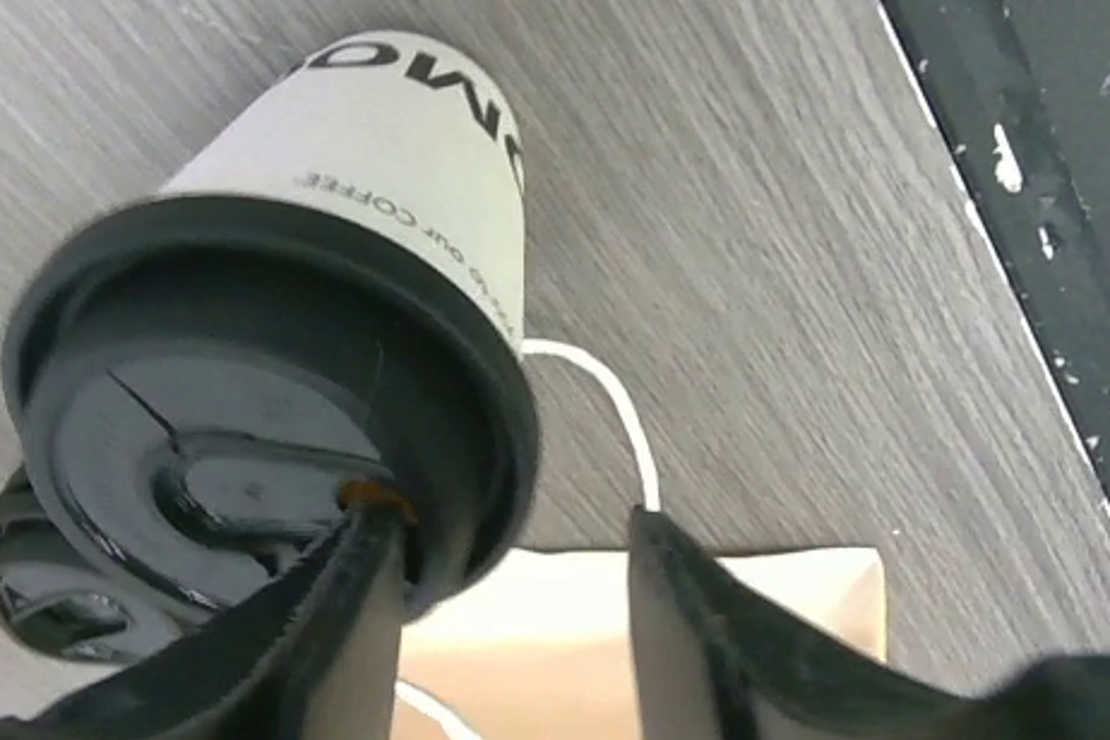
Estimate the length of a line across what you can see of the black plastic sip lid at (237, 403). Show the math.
Actual size: about 8.3 cm
Edge pixels: (7, 398), (533, 410)
Size in the image = sqrt((533 - 7)^2 + (410 - 398)^2) = 526 px
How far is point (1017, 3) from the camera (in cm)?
19.6
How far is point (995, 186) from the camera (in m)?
0.222
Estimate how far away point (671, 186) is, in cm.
23.6
